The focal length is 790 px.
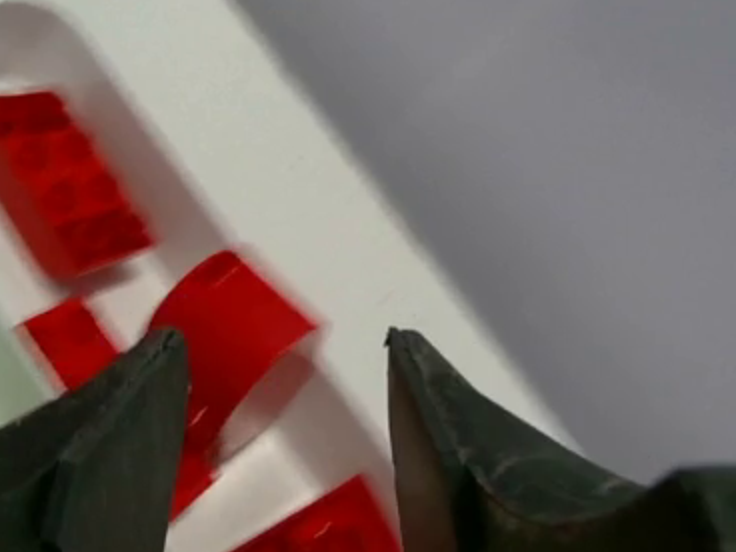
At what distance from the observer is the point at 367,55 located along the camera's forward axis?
43.3cm

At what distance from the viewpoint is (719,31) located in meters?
0.35

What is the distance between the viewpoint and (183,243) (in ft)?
0.82

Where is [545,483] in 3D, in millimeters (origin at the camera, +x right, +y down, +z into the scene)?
(17, 20, 78)

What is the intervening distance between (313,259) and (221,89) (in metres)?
0.09

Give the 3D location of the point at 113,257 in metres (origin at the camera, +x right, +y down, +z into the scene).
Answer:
(-0.075, -0.006, 0.226)

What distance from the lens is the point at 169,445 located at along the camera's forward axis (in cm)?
13.1

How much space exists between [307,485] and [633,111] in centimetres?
24.1

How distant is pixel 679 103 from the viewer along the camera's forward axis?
369mm

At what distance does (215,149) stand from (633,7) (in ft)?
0.67

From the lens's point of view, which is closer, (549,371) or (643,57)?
(643,57)

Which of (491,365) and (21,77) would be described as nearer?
(21,77)

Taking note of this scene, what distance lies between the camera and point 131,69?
0.31 metres

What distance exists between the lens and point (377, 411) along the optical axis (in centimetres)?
30.0

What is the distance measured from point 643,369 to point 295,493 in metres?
0.23

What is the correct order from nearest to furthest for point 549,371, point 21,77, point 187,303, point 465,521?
point 465,521, point 187,303, point 21,77, point 549,371

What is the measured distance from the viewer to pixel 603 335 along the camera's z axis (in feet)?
1.36

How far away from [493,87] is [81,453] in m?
0.35

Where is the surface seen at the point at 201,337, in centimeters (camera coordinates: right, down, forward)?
(-4.3, 1.6, 20.0)

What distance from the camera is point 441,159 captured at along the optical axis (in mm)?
430

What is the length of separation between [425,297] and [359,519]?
15.0 cm

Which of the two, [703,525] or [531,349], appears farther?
[531,349]

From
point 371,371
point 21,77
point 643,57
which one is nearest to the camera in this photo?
point 21,77
